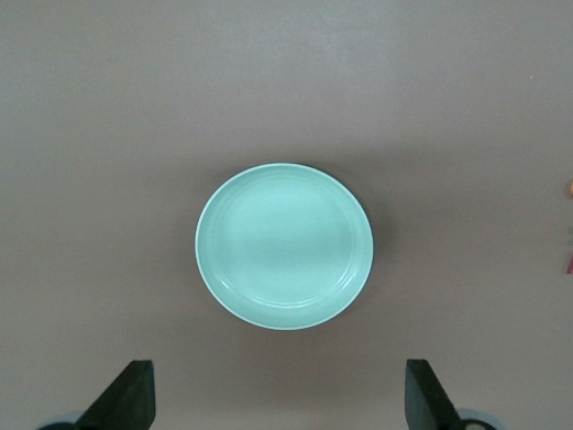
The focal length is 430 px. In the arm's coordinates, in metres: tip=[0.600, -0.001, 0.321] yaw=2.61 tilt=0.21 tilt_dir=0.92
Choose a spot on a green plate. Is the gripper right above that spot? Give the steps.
Green plate: at (284, 239)
Where the gripper would land: (305, 180)
Error right in the picture ≈ -0.026 m
Error up in the picture ≈ -0.069 m
Picture right, in the arm's axes = (cos(yaw), sin(yaw)) = (cos(2.61), sin(2.61)) = (-0.862, 0.507)
Picture up, in the arm's axes = (-sin(yaw), cos(yaw)) = (-0.507, -0.862)
Move = error right * picture right + error up * picture up = -0.026 * (-0.862, 0.507) + (-0.069) * (-0.507, -0.862) = (0.057, 0.046) m
New position = tip + move = (0.600, -0.001) + (0.057, 0.046) = (0.657, 0.045) m
Length of the move = sqrt(0.057^2 + 0.046^2) = 0.073 m
Lined up (within 0.02 m)? 0.073 >= 0.02, so no
